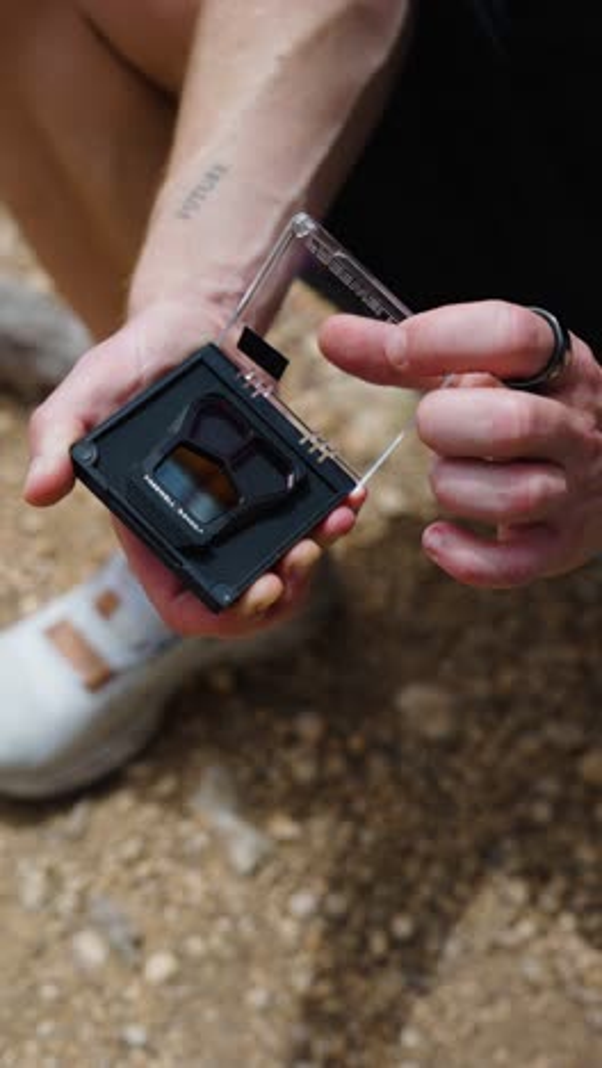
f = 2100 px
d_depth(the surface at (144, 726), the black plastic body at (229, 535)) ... 8.7 inches
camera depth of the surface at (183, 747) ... 34.0 inches
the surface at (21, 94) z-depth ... 31.3 inches
